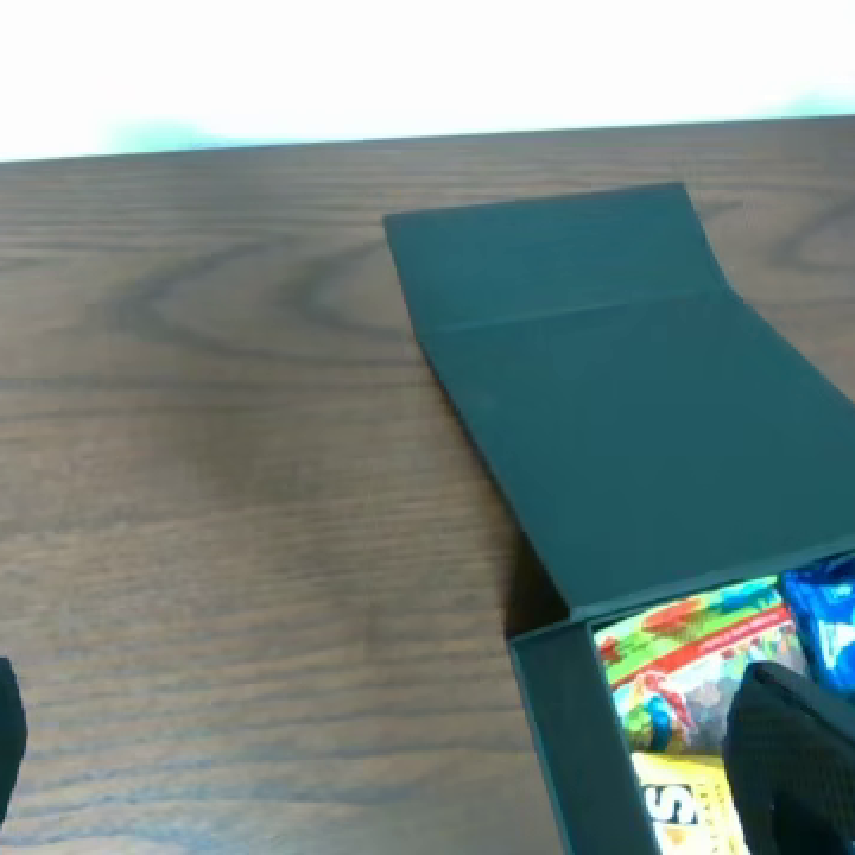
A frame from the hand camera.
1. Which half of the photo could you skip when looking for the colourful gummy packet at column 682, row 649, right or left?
Left.
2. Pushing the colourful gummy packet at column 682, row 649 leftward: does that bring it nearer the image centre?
Yes.
